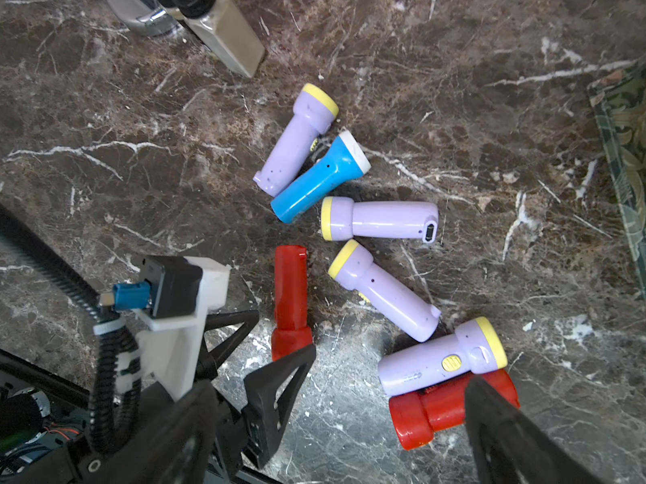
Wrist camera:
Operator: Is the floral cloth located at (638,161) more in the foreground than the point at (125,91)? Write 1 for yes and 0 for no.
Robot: 1
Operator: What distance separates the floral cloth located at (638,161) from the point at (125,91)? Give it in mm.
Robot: 618 millimetres
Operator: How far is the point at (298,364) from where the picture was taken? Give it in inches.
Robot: 9.1 inches
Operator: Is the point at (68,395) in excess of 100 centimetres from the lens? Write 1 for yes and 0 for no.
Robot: 0
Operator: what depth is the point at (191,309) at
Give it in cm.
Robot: 18.0 centimetres
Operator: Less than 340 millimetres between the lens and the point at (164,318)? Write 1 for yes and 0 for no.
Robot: 1
